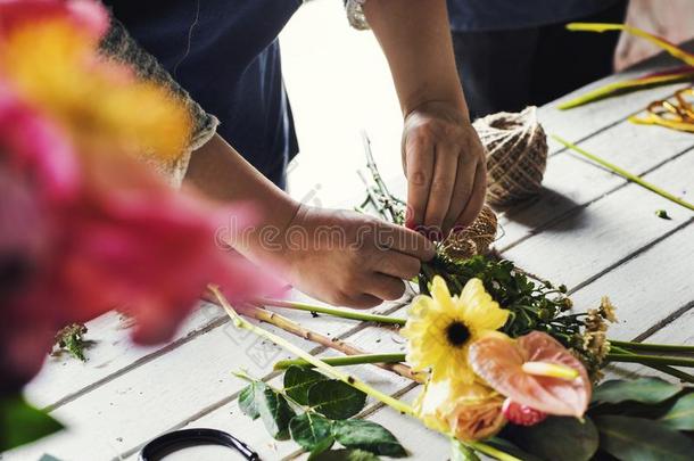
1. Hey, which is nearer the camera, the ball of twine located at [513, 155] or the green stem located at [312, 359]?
The green stem is closest.
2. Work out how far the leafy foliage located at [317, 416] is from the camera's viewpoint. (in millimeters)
Somewhere near 1043 mm.
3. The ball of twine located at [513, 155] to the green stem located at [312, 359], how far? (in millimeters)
It comes to 379 mm.
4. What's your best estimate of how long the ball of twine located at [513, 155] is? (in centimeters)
9.6 cm, roughly.
